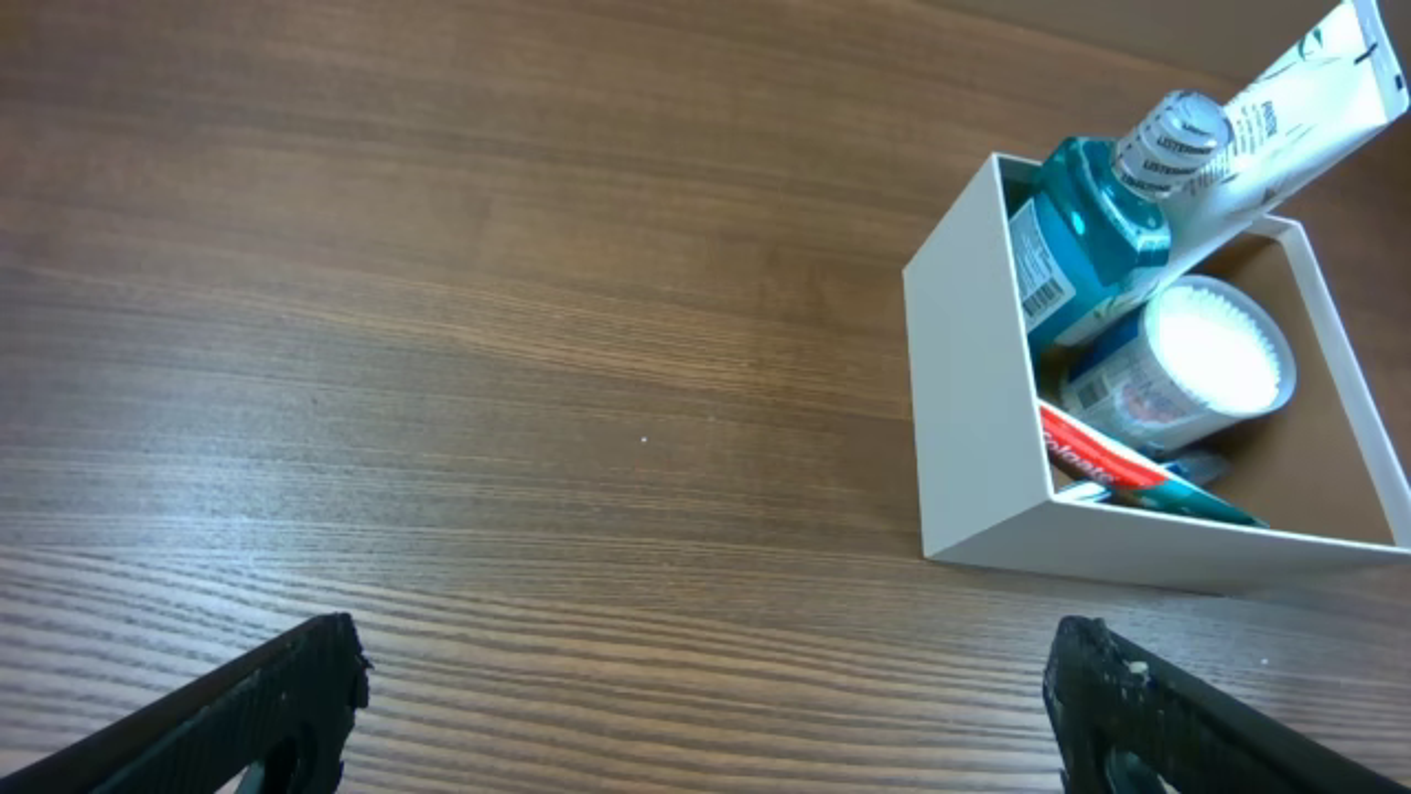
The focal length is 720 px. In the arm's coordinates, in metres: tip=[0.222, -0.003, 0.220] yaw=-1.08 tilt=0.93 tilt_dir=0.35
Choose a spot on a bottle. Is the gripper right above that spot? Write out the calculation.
Bottle: at (1090, 230)
Going straight down, the gripper lands at: (594, 720)
Gap right in the image ≈ 0.198 m
Gap up in the image ≈ 0.199 m
Image right, in the arm's axes = (cos(yaw), sin(yaw)) = (cos(-1.08), sin(-1.08)) = (0.471, -0.882)
Image up, in the arm's axes = (-sin(yaw), cos(yaw)) = (0.882, 0.471)
Move = gap right · image right + gap up · image up = 0.198 · (0.471, -0.882) + 0.199 · (0.882, 0.471) = (0.269, -0.081) m
Goal = tip + move = (0.222, -0.003) + (0.269, -0.081) = (0.491, -0.084) m
Length of the move = √(0.269² + (-0.081)²) = 0.281 m
Lined up (within 0.02 m)? 0.281 ≥ 0.02, so no
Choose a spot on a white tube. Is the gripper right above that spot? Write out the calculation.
White tube: at (1326, 98)
Going straight down, the gripper lands at: (594, 720)
Gap right in the image ≈ 0.249 m
Gap up in the image ≈ 0.213 m
Image right, in the arm's axes = (cos(yaw), sin(yaw)) = (cos(-1.08), sin(-1.08)) = (0.471, -0.882)
Image up, in the arm's axes = (-sin(yaw), cos(yaw)) = (0.882, 0.471)
Move = gap right · image right + gap up · image up = 0.249 · (0.471, -0.882) + 0.213 · (0.882, 0.471) = (0.305, -0.119) m
Goal = tip + move = (0.222, -0.003) + (0.305, -0.119) = (0.527, -0.122) m
Length of the move = √(0.305² + (-0.119)²) = 0.327 m
Lined up (within 0.02 m)? 0.327 ≥ 0.02, so no
